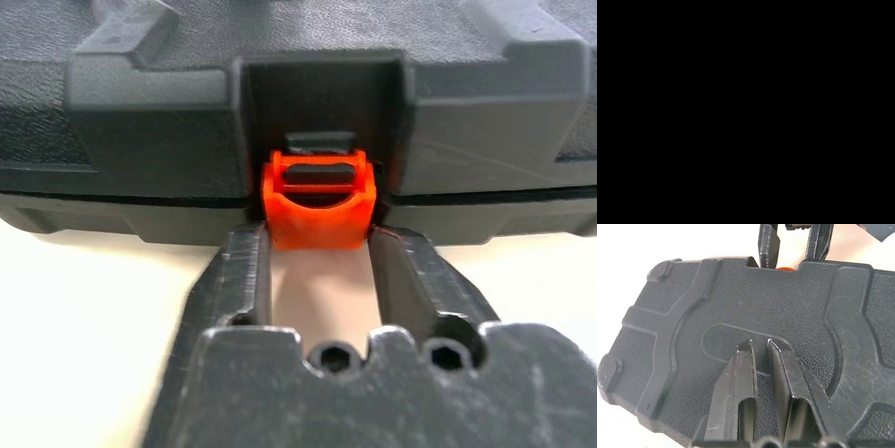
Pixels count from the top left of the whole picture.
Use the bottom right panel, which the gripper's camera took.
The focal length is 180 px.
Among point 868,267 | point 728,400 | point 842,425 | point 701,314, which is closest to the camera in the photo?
point 728,400

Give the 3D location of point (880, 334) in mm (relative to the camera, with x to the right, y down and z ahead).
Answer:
(75, -2, 102)

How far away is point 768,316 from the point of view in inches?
4.88

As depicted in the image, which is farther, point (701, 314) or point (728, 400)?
point (701, 314)

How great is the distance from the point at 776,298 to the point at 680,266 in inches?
4.19

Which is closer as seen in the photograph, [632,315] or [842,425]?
[842,425]

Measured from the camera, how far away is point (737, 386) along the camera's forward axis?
64mm

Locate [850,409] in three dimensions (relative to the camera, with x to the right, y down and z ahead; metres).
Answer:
(0.053, 0.036, 0.093)

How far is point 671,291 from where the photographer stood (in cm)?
17.2

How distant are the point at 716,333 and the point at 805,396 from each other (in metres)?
0.087

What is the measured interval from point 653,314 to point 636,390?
6.7 centimetres

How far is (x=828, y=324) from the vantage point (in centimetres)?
11.2

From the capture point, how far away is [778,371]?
74 mm

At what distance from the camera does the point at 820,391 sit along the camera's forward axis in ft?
0.210

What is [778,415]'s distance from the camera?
0.252ft

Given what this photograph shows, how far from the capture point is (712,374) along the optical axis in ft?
0.406

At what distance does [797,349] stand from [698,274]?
0.109 m
